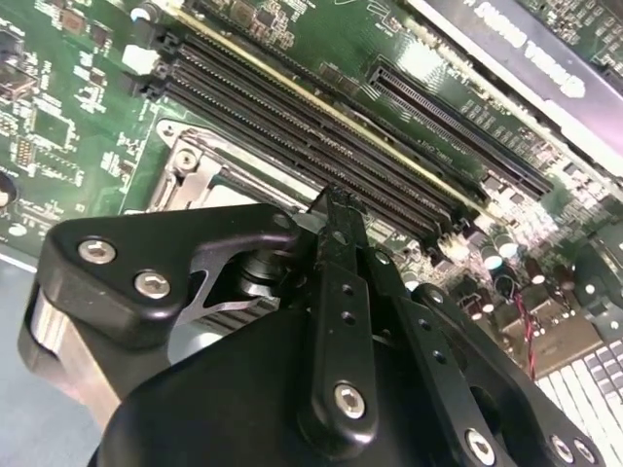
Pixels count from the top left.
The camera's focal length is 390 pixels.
| farther item, point (403, 329) vs point (139, 324) | point (403, 329) |
| range to point (217, 297) (m) | 0.10 |
| point (134, 360) distance from viewpoint (m) | 0.07 |
| point (134, 360) to point (508, 51) straight line (m) | 0.09 |
| depth reading for point (195, 55) (m) | 0.14 |
| point (501, 359) vs point (508, 51) nearer | point (508, 51) |
